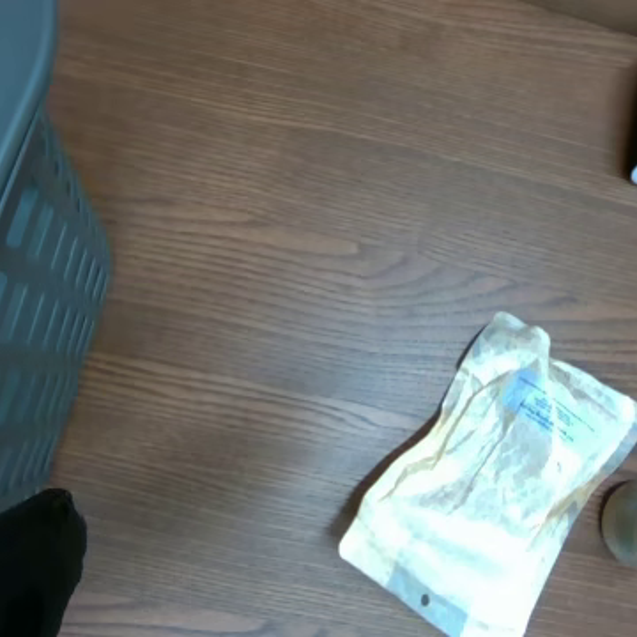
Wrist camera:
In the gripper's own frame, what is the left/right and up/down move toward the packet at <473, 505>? right by 8.0 centimeters, down by 23.0 centimeters
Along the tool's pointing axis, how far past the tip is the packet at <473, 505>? 24.3 centimeters
